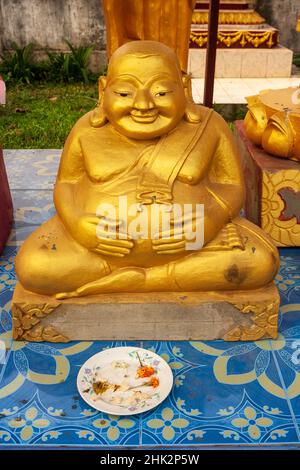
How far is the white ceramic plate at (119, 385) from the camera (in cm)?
213.2
